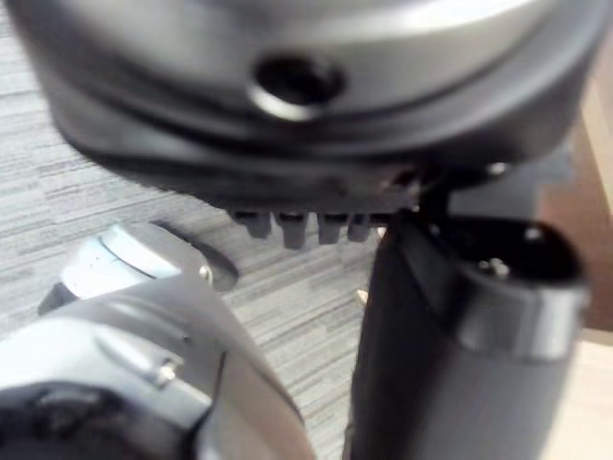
I'd like to know which is nearer the camera: pixel (187, 400) or pixel (460, 333).
Answer:
pixel (460, 333)
I'd like to know which is nearer the camera: pixel (79, 179) or pixel (294, 104).
Answer:
pixel (294, 104)
I'd like to know which is nearer the camera: pixel (11, 404) or pixel (7, 105).
Answer:
pixel (11, 404)
Could you estimate how far pixel (60, 154) is from the camera in cm? No need to be exact.
Answer:
approx. 46 cm
